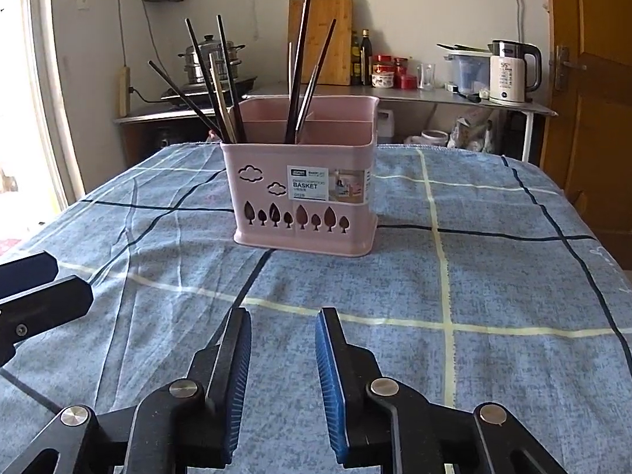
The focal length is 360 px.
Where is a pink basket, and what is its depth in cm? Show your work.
Pixel: (306, 197)
Opposite edges: (227, 175), (371, 176)
Apparent size = √((371 − 227)² + (176 − 175)²) = 144 px
Actual size ≈ 14.1 cm
Depth = focal length × actual size ÷ apparent size = 360 × 14.1 ÷ 144 = 35.2 cm
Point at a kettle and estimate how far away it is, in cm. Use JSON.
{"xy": [507, 55], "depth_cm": 97.2}
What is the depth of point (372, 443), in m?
0.065
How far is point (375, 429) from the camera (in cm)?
6.9
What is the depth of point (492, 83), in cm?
107.0
